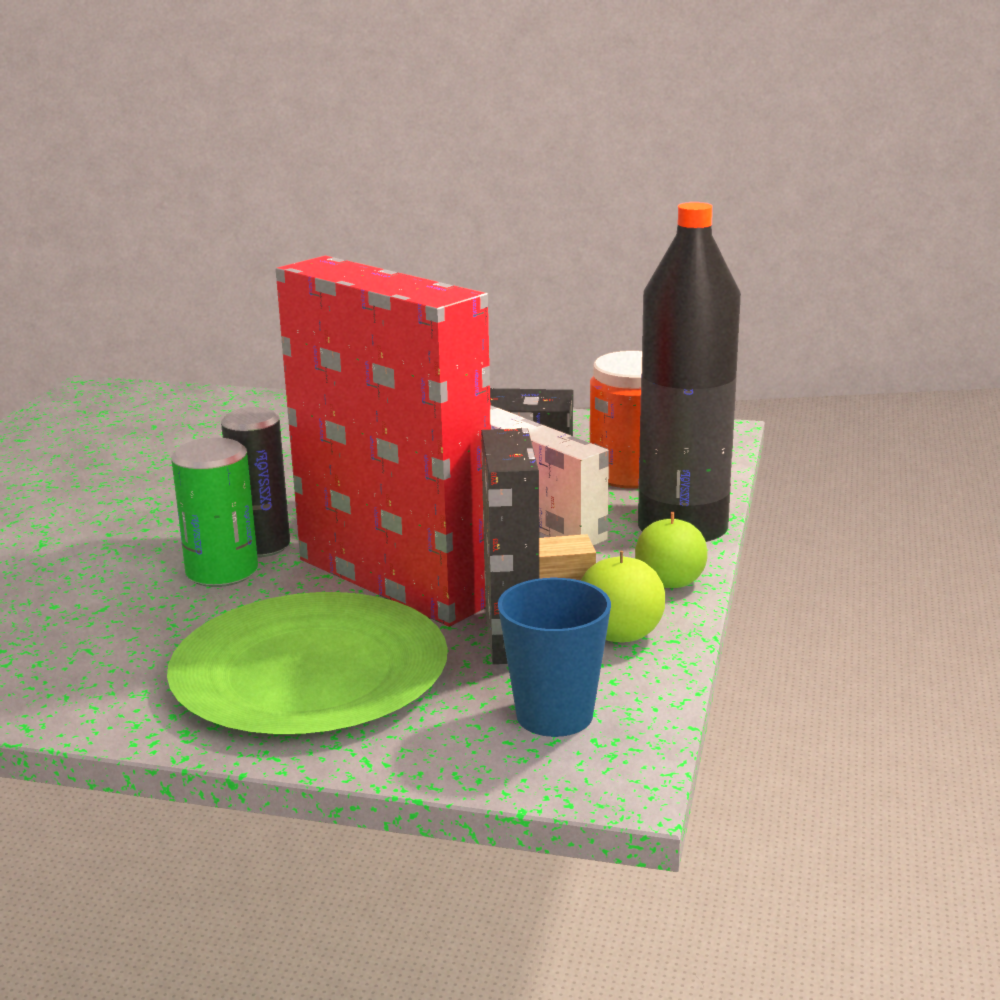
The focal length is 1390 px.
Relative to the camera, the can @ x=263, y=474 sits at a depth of 1.28 m.
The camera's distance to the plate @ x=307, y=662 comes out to 1.12 m.
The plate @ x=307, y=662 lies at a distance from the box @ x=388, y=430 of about 0.20 m.
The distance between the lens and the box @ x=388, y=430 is 1.15 m.
